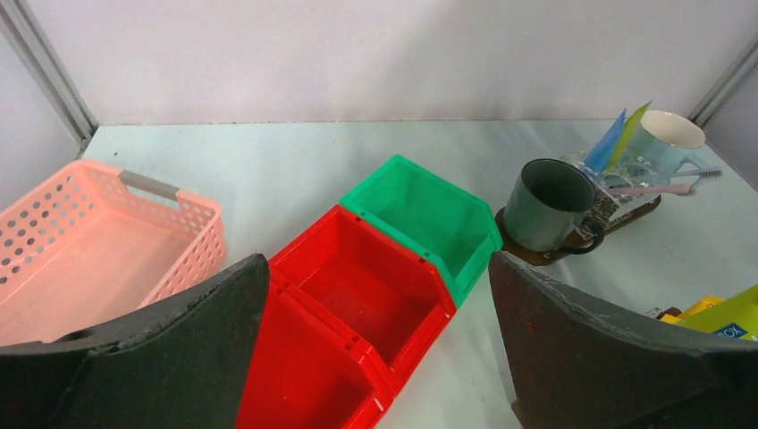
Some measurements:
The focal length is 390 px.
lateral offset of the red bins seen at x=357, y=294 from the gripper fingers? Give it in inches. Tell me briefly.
1.1 inches left or so.
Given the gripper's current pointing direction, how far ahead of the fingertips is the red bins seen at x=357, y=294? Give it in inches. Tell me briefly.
5.8 inches ahead.
